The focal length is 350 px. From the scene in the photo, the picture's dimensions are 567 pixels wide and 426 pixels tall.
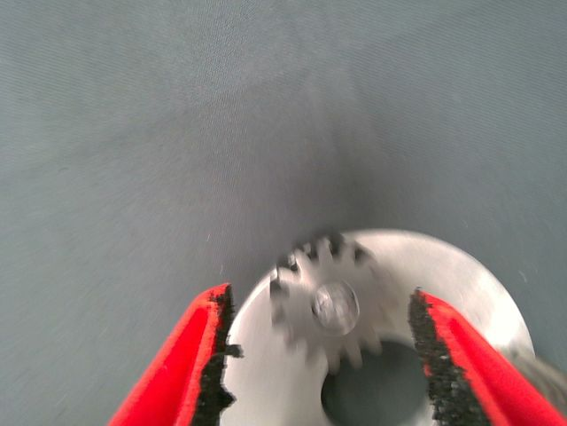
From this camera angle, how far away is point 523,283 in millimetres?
160

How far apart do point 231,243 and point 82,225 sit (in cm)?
6.4

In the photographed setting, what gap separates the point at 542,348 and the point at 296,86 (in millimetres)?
168

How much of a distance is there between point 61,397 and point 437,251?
177 millimetres

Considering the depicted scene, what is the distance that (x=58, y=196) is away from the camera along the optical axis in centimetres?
14.6

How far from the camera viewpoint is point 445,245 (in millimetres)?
150

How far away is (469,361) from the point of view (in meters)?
0.071

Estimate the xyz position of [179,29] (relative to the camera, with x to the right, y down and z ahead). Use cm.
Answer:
(-4.6, -7.9, 14.4)

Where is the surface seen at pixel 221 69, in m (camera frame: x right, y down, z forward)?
(-0.029, -0.063, 0.146)

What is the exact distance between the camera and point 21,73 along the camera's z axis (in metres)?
0.142

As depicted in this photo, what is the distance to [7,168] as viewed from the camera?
0.471 ft

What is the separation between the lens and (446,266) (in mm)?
151

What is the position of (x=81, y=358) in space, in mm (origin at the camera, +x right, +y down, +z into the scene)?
(-92, 62, 151)

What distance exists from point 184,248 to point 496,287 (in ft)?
0.457

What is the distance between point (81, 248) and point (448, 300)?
0.162m

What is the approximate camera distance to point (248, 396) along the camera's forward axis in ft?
0.481

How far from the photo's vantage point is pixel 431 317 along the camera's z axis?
0.084m

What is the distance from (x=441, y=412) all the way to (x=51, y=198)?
0.160m
